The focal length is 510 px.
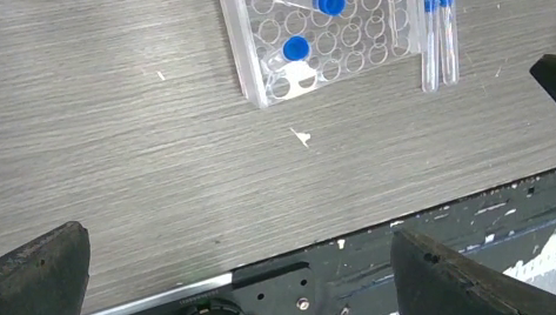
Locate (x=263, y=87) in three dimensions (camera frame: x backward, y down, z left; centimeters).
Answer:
(-33.4, -4.5, 1.0)

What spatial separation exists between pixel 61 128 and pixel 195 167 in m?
0.097

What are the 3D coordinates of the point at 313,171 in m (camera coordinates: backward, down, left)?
(-0.415, 0.011, -0.028)

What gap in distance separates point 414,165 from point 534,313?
38.2 cm

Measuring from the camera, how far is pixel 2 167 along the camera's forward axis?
1.037ft

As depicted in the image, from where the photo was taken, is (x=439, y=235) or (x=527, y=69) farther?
(x=439, y=235)

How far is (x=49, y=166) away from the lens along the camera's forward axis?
328 mm

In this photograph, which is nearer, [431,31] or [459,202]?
[431,31]

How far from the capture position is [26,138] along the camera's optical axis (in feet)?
1.037

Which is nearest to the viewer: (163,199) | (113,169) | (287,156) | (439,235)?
(113,169)

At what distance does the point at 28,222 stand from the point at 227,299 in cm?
16.6

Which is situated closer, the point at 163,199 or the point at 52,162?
the point at 52,162

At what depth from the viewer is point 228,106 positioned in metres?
0.365

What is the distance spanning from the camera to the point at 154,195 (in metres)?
0.366

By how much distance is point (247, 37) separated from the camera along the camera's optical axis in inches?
12.47

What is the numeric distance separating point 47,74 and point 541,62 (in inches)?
11.00

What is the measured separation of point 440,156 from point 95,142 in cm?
29.8

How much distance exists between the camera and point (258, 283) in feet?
1.385

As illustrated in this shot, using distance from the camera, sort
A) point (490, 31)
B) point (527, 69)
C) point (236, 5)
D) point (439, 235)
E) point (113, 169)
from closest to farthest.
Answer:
point (236, 5) → point (113, 169) → point (490, 31) → point (527, 69) → point (439, 235)

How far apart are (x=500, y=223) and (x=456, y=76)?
0.181 meters

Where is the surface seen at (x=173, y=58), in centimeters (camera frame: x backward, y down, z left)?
(-33.7, -6.6, 7.0)

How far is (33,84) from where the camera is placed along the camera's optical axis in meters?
0.307

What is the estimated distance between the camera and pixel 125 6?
31.4 cm
